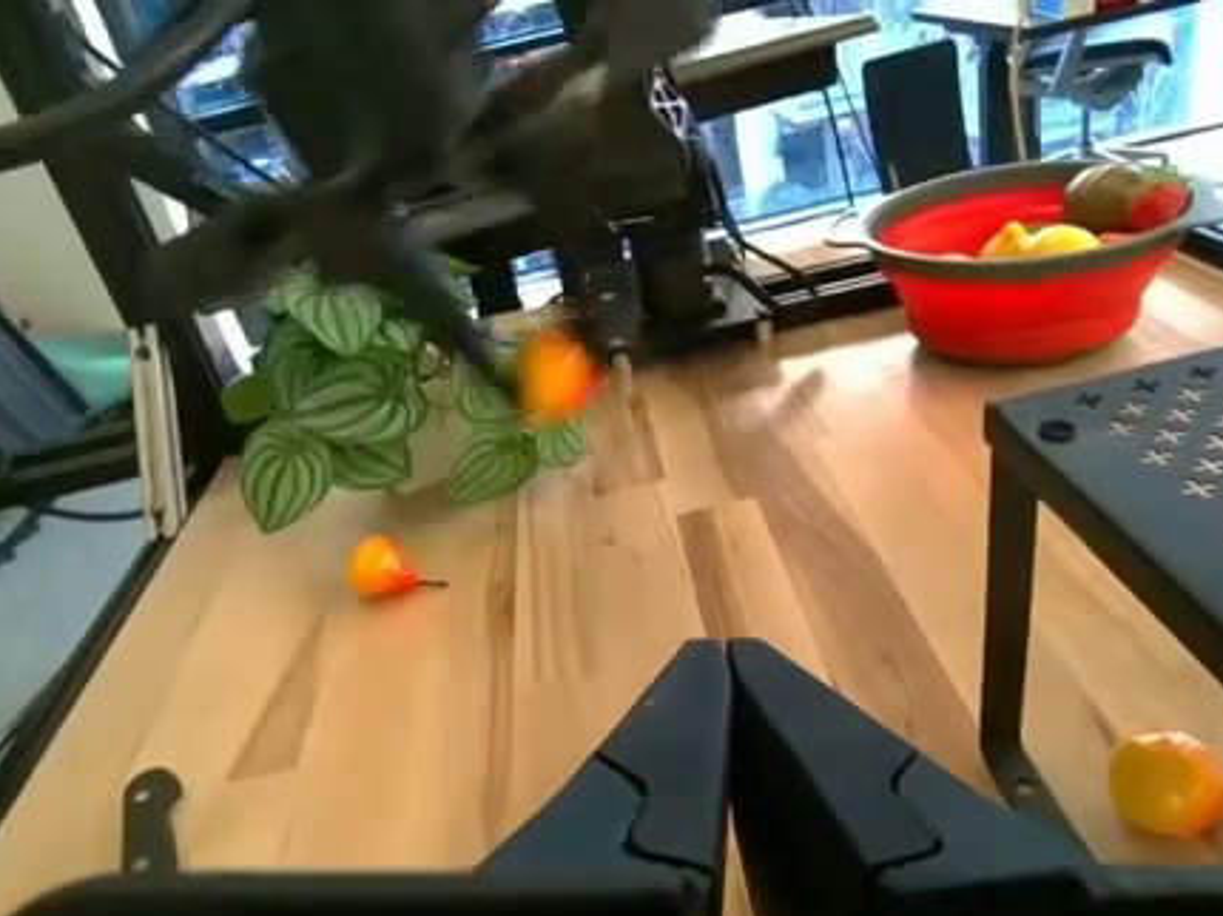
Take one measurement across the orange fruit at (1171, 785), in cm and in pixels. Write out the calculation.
Real size ≈ 3.0 cm
Edges: (1171, 732), (1171, 834)
Size in pixels = 834 - 732 = 102 px
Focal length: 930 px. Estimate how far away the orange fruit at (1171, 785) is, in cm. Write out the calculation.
Distance from the camera = focal length * real size / size in pixels = 930 * 3.0 / 102 = 27.4 cm
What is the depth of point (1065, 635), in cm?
36.8
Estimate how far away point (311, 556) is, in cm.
54.4
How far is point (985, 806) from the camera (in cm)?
6.6
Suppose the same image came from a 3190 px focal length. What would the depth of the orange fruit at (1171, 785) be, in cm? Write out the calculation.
Distance from the camera = focal length * real size / size in pixels = 3190 * 3.0 / 102 = 93.8 cm
